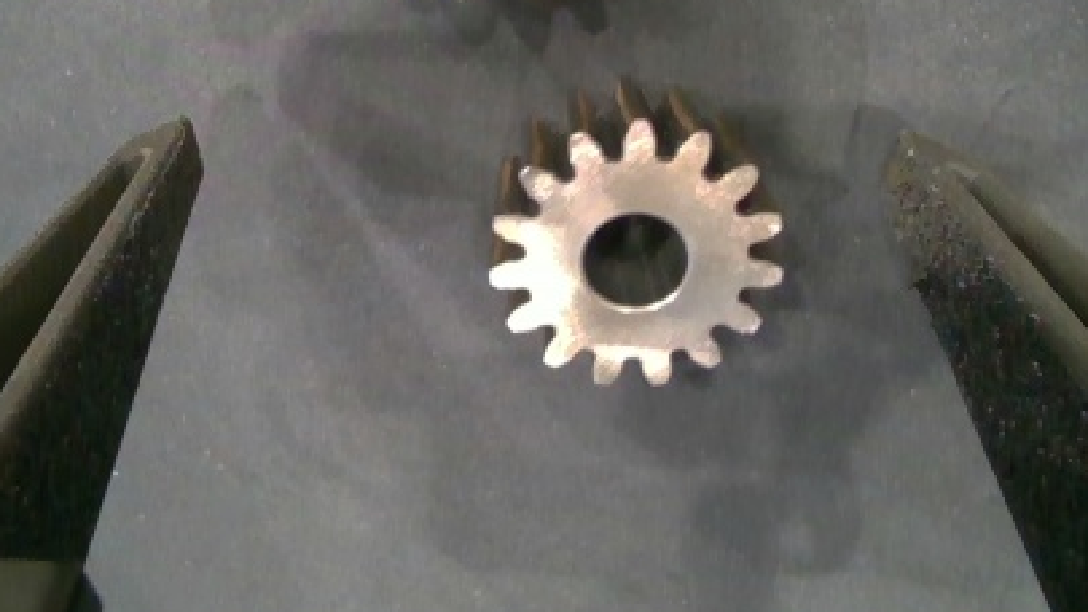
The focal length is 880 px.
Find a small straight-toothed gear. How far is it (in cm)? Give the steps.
Location: (632, 229)
Edges: (494, 226), (765, 239)
Size in pixels = √((765 − 494)² + (239 − 226)²) = 271 px
True size ≈ 3.8 cm
Distance from the camera = focal length × true size / size in pixels = 880 × 3.8 / 271 = 12.3 cm
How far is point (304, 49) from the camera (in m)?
0.143
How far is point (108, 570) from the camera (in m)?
0.189
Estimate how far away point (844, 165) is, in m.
0.143
